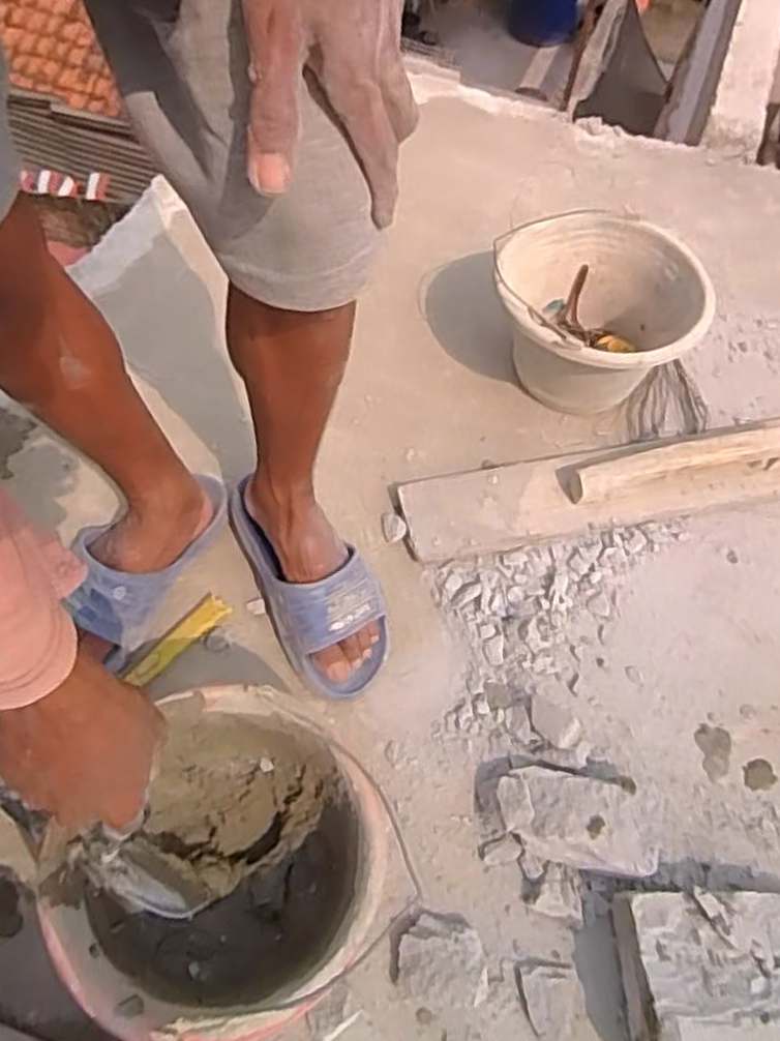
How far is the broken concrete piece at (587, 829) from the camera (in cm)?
74.3
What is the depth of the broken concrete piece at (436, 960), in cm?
67.7
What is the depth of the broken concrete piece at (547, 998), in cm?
67.3
